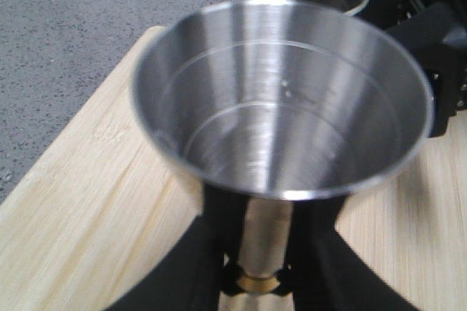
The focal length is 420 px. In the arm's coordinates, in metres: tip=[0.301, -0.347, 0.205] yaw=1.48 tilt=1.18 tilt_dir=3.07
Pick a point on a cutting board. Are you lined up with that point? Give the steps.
Cutting board: pixel (99, 210)
Where the gripper would land if lowered vertically: (260, 229)
Gap right in the picture ≈ -0.077 m
Gap up in the picture ≈ 0.052 m
Picture right, in the arm's axes = (cos(yaw), sin(yaw)) = (cos(1.48), sin(1.48)) = (0.091, 0.996)
Picture up, in the arm's axes = (-sin(yaw), cos(yaw)) = (-0.996, 0.091)
Move = gap right × picture right + gap up × picture up = -0.077 × (0.091, 0.996) + 0.052 × (-0.996, 0.091) = (-0.059, -0.072) m
Goal = tip + move = (0.301, -0.347) + (-0.059, -0.072) = (0.242, -0.419) m
Distance to move = √((-0.059)² + (-0.072)²) = 0.093 m
Lined up (within 0.02 m)? 0.093 ≥ 0.02, so no
